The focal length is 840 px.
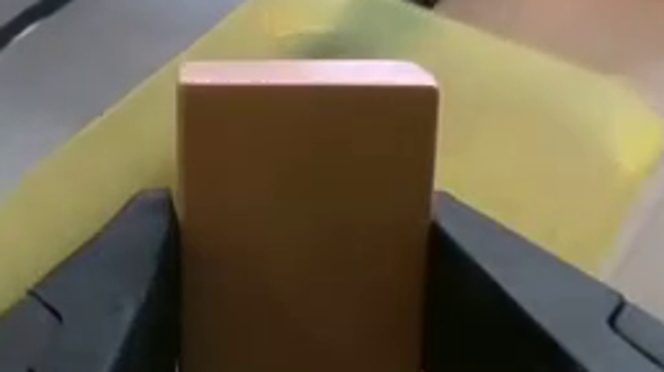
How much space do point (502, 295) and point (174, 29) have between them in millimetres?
1754

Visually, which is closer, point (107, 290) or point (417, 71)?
point (107, 290)

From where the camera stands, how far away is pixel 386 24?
0.883 feet

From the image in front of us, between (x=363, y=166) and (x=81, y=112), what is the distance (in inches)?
62.81

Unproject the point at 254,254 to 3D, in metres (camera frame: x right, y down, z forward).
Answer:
(-0.009, 0.007, 0.094)

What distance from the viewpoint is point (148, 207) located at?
0.098m

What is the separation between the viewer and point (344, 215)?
0.094 metres

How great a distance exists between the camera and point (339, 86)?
90 mm

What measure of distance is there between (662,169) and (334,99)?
0.238 meters

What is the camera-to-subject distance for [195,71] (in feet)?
0.305

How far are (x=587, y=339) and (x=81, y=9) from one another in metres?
1.896

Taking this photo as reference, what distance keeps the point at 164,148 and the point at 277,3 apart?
62 millimetres

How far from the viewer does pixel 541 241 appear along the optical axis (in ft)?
0.716

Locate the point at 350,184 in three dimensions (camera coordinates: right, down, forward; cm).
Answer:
(0.2, 0.0, 9.3)

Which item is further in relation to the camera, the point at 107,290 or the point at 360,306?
the point at 360,306

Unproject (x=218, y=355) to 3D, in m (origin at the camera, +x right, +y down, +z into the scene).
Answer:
(-0.013, 0.019, 0.097)

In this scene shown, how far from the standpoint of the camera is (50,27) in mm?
1785

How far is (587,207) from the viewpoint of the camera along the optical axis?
22.1 centimetres

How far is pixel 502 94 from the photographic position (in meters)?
0.256

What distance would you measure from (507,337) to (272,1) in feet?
0.681
